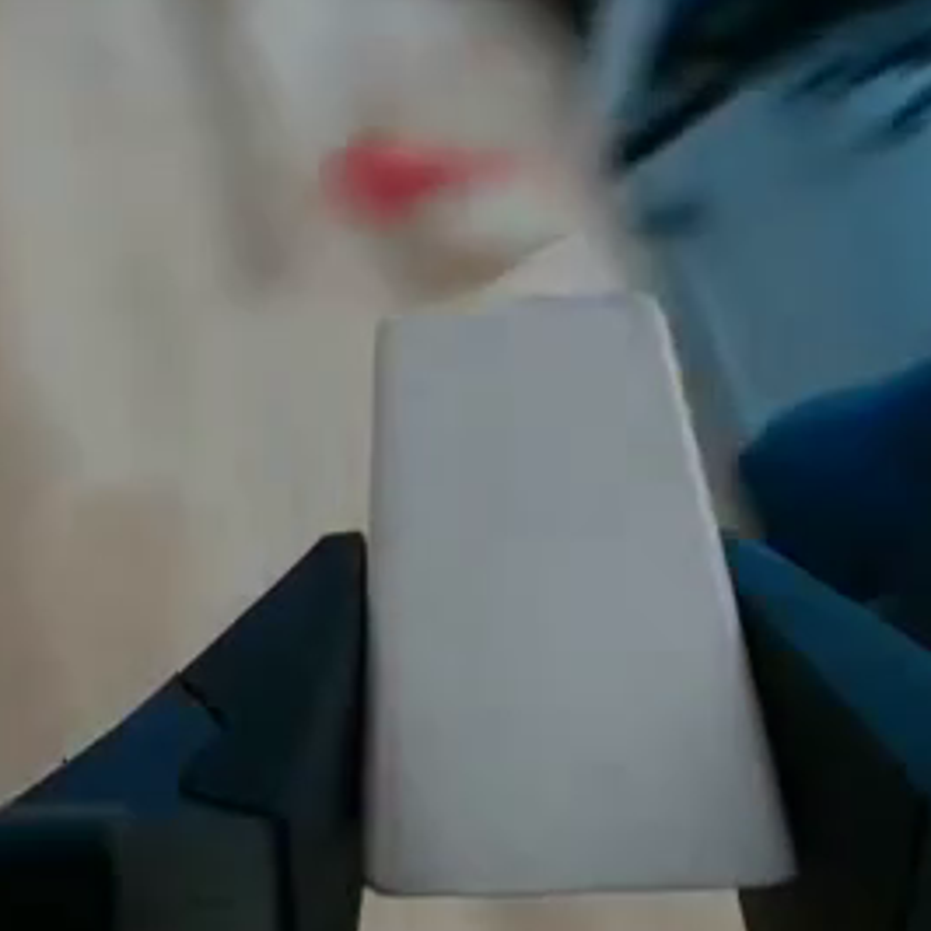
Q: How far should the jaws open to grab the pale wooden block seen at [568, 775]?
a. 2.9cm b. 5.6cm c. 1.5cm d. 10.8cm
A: a
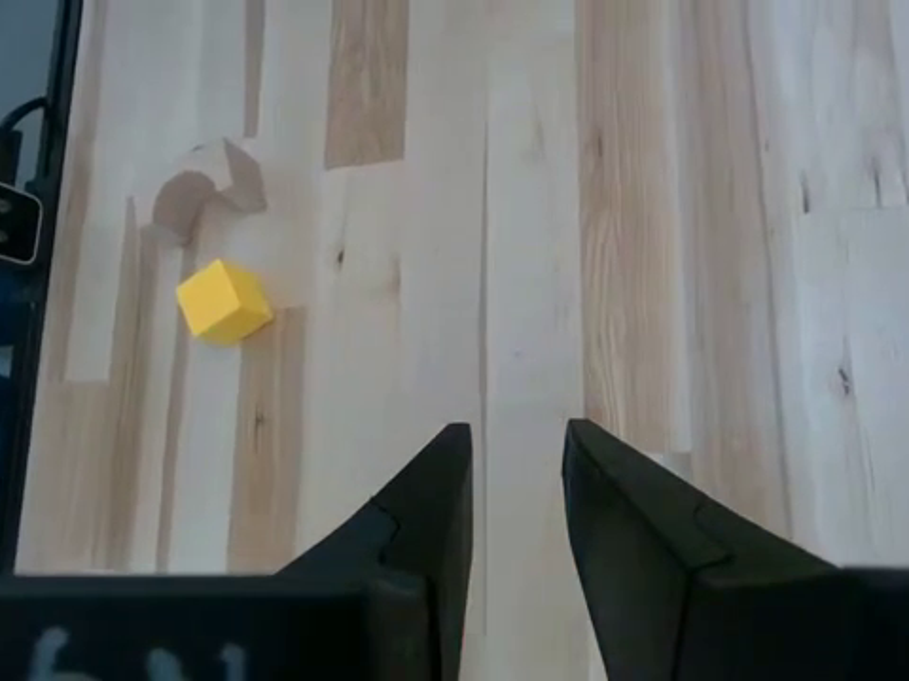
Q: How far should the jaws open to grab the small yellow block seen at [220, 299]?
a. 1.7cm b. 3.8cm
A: b
